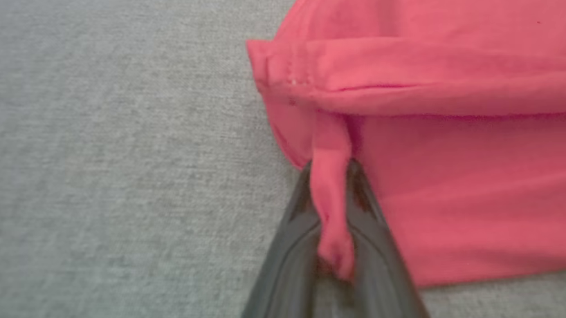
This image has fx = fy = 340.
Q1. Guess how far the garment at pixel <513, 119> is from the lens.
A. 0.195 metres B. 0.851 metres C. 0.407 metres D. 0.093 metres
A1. D. 0.093 metres

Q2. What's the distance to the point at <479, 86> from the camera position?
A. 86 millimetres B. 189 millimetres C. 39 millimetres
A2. A. 86 millimetres

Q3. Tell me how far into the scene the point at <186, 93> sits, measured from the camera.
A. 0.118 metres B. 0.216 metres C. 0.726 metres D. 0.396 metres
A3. A. 0.118 metres

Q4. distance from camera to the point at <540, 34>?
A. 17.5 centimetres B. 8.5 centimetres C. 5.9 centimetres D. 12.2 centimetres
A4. D. 12.2 centimetres

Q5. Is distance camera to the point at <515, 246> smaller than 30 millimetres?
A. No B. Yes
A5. A. No

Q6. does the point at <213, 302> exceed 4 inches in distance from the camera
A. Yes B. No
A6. B. No

